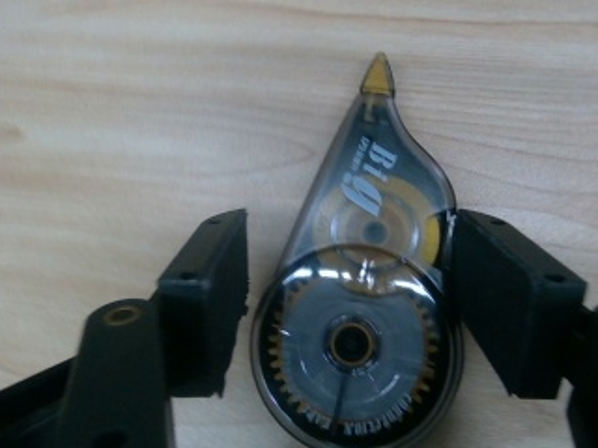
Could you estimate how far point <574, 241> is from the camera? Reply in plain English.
The camera is 10.5 centimeters from point <574, 241>.
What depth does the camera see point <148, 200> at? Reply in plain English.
12.4 centimeters, roughly.
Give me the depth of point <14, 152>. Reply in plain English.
13.5 centimeters.
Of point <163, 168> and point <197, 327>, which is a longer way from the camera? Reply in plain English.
Point <163, 168>, by depth.
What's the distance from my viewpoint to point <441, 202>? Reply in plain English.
8.9 centimeters, roughly.
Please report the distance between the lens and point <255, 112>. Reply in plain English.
About 12.6 centimeters from the camera.
